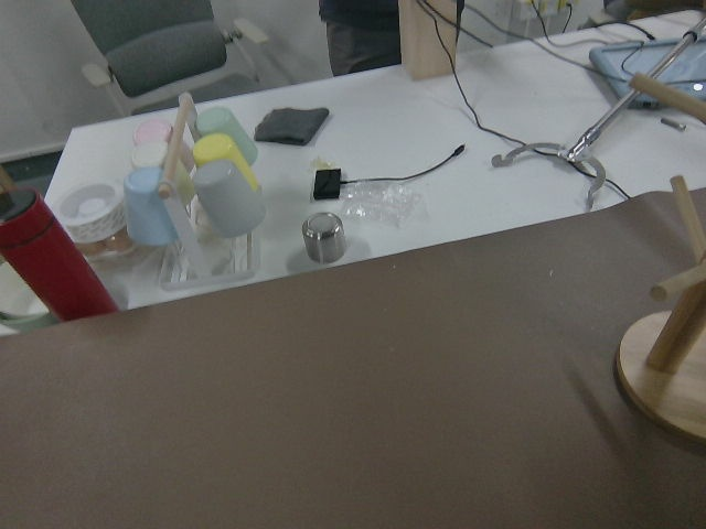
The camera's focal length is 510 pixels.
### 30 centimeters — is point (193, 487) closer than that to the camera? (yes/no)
no

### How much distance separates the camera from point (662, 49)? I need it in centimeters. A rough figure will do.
102 centimeters

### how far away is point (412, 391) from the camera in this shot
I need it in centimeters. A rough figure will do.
45 centimeters

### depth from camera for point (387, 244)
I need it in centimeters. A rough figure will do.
73 centimeters

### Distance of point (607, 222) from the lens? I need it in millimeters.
576 millimeters

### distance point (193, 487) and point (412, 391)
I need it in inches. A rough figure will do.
8 inches

